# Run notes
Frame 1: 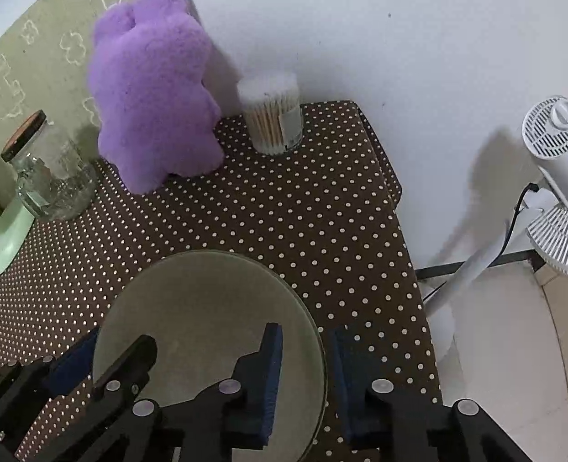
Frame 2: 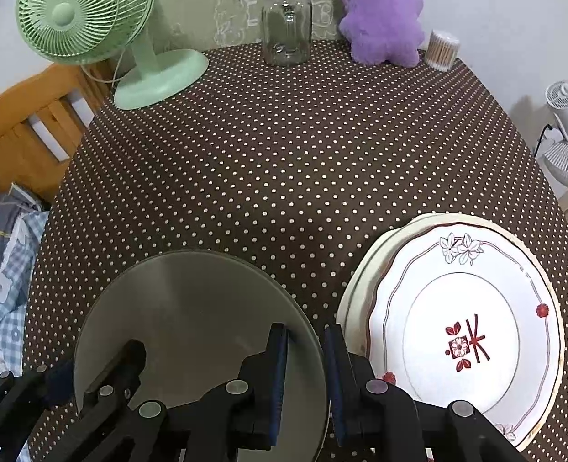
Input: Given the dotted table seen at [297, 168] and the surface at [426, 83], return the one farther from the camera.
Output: Probably the surface at [426, 83].
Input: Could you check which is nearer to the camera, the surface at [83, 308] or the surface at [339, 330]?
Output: The surface at [339, 330].
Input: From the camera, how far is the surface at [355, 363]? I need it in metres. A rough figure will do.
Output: About 0.09 m from the camera.
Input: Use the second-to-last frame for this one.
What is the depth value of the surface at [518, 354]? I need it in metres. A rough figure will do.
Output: The surface at [518, 354] sits about 0.66 m away.
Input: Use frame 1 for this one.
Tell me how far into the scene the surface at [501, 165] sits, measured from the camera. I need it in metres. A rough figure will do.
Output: Around 0.43 m.
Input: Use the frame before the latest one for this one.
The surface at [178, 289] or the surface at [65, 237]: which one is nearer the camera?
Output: It's the surface at [178, 289].
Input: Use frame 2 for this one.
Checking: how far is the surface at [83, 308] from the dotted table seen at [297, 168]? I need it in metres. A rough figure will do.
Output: approx 0.26 m
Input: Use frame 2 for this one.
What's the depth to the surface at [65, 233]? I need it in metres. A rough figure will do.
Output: I'd estimate 0.26 m.
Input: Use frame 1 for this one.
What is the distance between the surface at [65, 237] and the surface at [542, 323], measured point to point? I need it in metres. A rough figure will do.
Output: About 1.37 m apart.
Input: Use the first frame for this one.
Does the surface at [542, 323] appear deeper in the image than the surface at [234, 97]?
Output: yes
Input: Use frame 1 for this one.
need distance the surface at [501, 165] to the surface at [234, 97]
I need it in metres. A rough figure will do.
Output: Somewhere around 0.50 m.
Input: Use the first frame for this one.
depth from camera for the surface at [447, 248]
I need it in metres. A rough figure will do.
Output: 0.71 m.
